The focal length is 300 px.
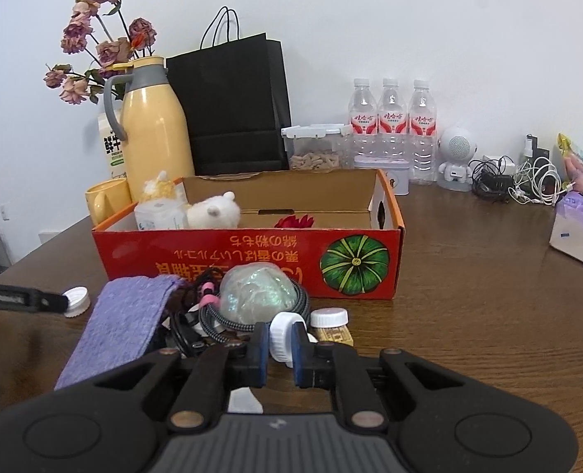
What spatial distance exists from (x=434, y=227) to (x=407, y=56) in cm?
40.7

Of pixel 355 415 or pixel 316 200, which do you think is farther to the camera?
pixel 316 200

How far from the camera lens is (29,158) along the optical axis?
931 millimetres

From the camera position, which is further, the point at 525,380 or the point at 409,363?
the point at 525,380

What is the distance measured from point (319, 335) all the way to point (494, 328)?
157 mm

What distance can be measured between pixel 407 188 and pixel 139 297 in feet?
1.64

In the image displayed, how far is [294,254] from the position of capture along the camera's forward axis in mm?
266

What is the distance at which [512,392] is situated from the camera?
0.15 metres

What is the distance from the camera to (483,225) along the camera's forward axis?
413 millimetres

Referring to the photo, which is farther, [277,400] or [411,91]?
[411,91]

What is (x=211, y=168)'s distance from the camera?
2.137 feet

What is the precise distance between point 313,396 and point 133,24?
0.71 metres

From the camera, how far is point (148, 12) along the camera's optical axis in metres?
0.61

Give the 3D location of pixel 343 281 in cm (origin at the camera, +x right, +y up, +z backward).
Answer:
(4.6, -4.0, -26.9)

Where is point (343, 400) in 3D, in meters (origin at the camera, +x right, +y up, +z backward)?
(0.012, -0.037, -0.062)

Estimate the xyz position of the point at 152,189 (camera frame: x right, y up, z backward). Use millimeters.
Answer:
(-170, 60, -348)

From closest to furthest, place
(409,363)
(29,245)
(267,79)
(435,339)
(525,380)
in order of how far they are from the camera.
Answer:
1. (409,363)
2. (525,380)
3. (435,339)
4. (267,79)
5. (29,245)

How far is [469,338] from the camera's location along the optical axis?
21.2 centimetres

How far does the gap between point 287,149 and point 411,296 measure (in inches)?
15.88

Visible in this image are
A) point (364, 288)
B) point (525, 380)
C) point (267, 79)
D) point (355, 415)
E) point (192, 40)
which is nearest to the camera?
point (355, 415)

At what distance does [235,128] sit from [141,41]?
273mm

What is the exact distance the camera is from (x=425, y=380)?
0.240ft

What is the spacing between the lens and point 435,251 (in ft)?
1.15
